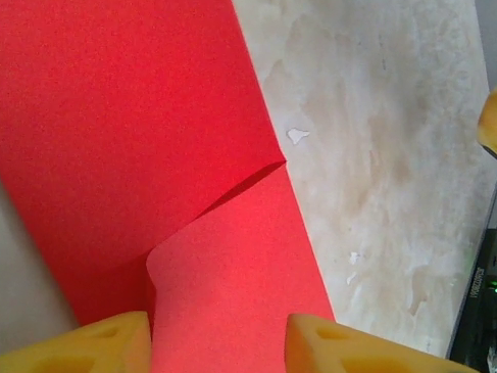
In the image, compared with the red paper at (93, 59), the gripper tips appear lower.
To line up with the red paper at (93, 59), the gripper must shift left.
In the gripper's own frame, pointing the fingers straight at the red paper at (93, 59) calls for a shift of 0.031 m to the left and 0.056 m up.
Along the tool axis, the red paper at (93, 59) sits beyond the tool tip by 0.035 m.
